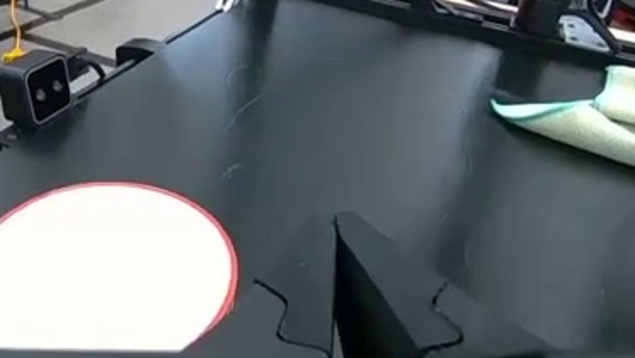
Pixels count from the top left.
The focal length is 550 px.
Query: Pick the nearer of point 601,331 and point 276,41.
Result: point 601,331
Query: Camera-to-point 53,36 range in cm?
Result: 248.5 cm
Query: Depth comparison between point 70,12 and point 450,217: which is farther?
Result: point 70,12
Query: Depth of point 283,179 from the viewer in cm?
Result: 39.6 cm
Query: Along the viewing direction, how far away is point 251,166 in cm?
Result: 40.3 cm
